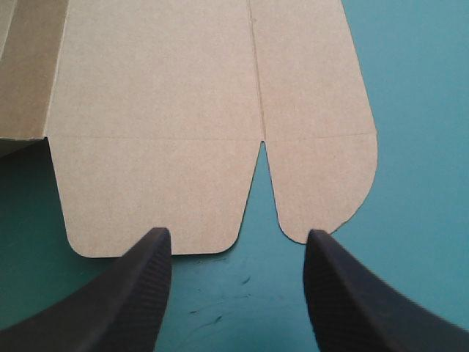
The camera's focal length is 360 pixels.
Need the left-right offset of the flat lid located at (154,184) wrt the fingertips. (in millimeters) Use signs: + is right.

-66

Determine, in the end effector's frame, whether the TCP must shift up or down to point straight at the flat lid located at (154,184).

down

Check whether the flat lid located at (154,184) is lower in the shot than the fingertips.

no

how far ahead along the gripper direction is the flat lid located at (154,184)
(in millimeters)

163

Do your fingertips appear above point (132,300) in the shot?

yes

